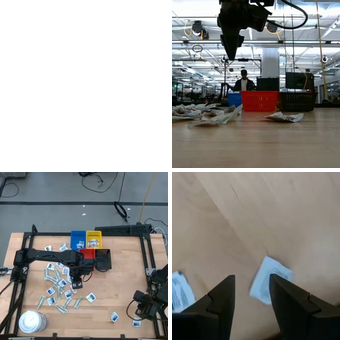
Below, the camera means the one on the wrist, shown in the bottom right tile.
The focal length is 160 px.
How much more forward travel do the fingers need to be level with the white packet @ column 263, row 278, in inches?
2.0
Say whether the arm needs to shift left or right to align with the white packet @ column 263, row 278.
right
